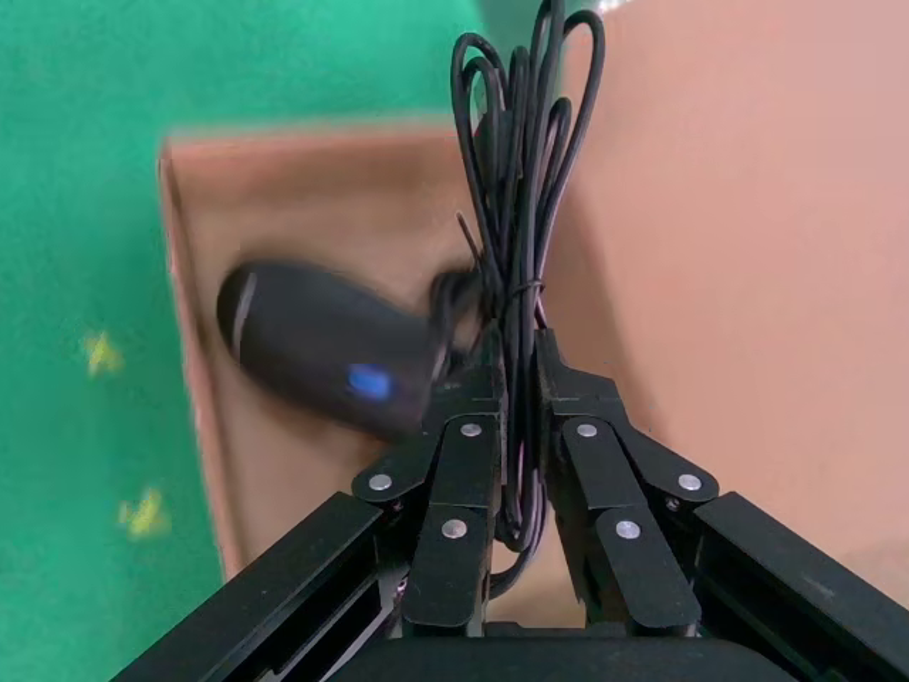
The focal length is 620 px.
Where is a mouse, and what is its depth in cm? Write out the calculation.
Location: (325, 344)
Edge pixels: (300, 403), (351, 280)
Size in pixels = √((351 − 300)² + (403 − 280)²) = 133 px
True size ≈ 5.8 cm
Depth = focal length × true size ÷ size in pixels = 620 × 5.8 ÷ 133 = 27.0 cm
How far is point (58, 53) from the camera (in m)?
0.29
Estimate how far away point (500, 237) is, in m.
0.14
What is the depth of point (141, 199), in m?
0.28
